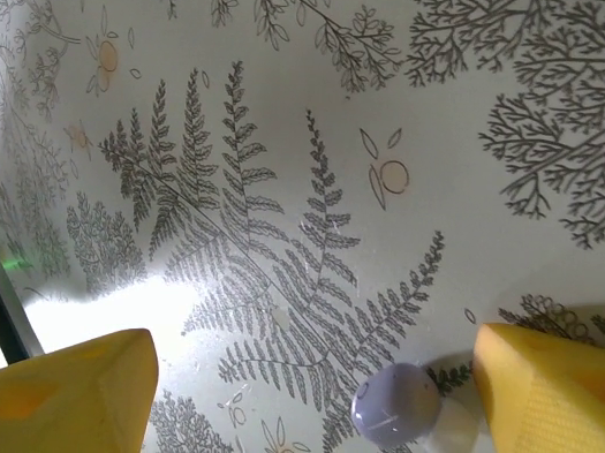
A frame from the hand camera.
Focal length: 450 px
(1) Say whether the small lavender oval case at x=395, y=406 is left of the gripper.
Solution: no
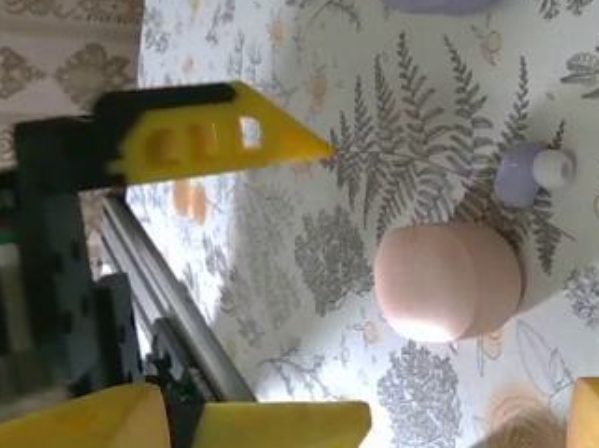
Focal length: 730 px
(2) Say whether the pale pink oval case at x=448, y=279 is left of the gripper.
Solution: no
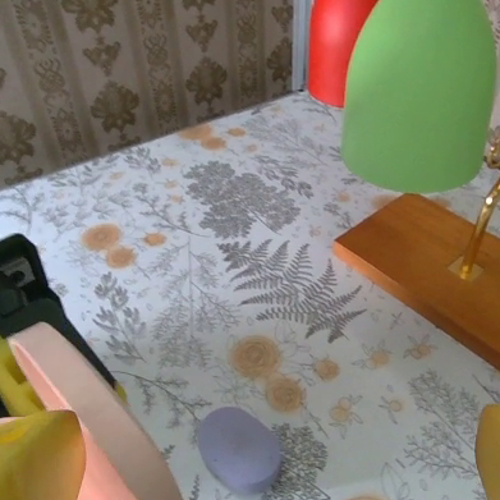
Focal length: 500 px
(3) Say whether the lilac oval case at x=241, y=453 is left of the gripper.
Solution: yes
